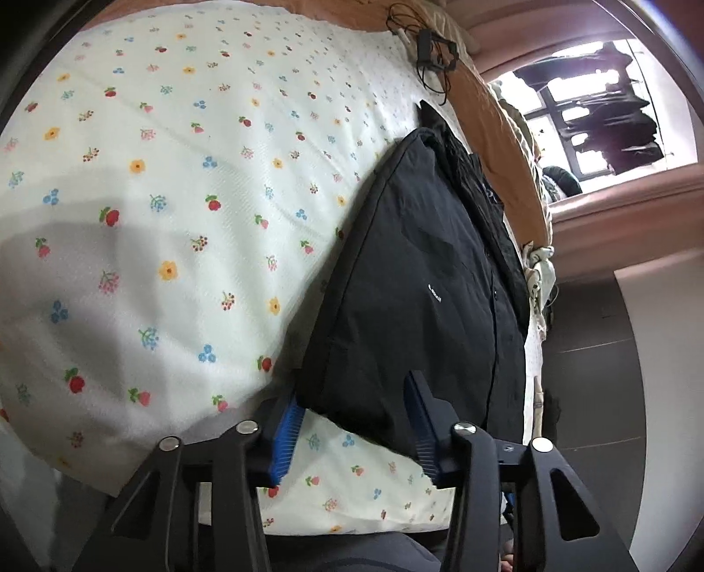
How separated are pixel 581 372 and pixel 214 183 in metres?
2.071

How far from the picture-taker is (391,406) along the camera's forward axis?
140 mm

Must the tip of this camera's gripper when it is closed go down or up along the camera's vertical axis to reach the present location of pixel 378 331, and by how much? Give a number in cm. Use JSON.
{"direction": "up", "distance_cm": 2.2}

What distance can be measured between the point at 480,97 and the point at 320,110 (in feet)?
2.514

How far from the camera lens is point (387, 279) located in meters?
0.161

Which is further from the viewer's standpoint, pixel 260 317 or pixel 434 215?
pixel 434 215

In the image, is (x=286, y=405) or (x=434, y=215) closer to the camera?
(x=286, y=405)

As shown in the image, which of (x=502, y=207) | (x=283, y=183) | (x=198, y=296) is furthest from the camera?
(x=502, y=207)

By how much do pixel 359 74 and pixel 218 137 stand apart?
0.260 m

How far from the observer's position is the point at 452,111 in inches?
23.18

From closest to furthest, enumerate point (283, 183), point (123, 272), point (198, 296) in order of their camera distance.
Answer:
point (123, 272)
point (198, 296)
point (283, 183)

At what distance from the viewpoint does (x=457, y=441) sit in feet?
0.232

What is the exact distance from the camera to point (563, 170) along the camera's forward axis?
1.470 meters

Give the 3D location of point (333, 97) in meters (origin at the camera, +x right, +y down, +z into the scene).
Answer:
(-0.018, -0.183, 0.184)

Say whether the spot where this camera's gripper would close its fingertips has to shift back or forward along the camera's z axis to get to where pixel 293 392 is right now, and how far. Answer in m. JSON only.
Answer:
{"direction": "back", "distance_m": 0.032}

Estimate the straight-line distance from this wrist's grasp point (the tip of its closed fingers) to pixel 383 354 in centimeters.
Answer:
2.3

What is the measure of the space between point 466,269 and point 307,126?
0.225 m

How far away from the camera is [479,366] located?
25.1 cm

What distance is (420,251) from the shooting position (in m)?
0.204

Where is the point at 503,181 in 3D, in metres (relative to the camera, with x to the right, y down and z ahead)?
(0.513, -0.432, 0.761)

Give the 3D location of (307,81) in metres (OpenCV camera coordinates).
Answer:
(-0.038, -0.184, 0.162)

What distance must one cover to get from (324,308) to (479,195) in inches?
18.18

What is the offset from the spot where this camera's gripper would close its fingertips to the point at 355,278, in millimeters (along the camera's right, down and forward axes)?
(1, -49, 5)

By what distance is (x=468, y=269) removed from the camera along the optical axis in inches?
12.05

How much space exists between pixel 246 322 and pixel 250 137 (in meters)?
0.097

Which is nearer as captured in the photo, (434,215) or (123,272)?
(123,272)

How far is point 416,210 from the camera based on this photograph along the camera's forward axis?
8.50 inches
